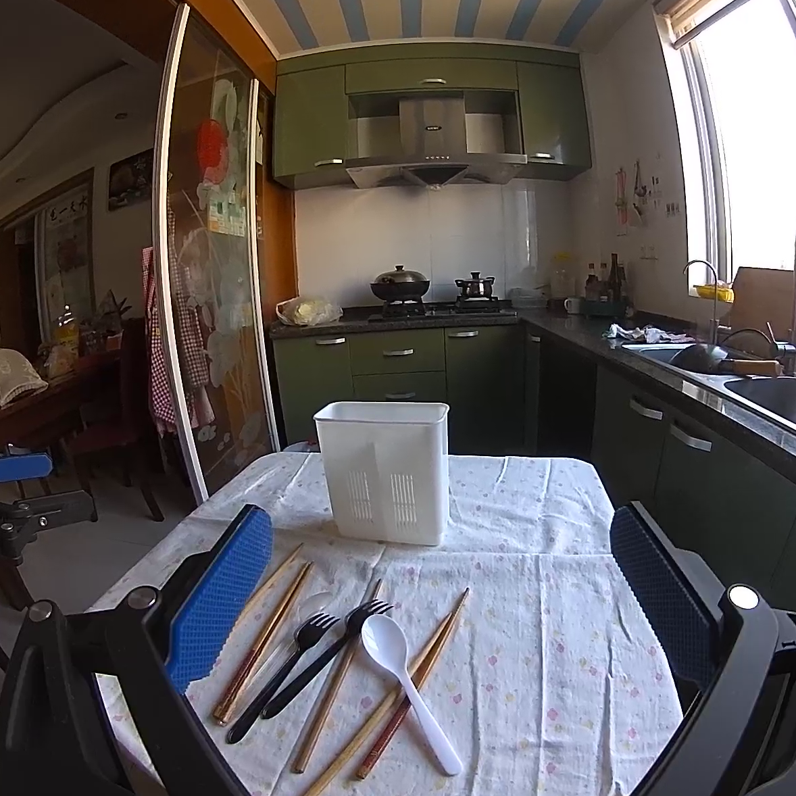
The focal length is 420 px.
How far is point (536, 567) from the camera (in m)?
0.412
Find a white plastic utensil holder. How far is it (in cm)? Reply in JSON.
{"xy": [388, 478], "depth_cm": 45.0}
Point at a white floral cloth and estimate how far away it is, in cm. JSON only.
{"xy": [542, 626], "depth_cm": 33.3}
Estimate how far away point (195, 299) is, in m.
1.313
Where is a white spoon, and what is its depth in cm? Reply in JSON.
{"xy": [403, 669], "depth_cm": 28.8}
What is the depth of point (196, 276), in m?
1.304
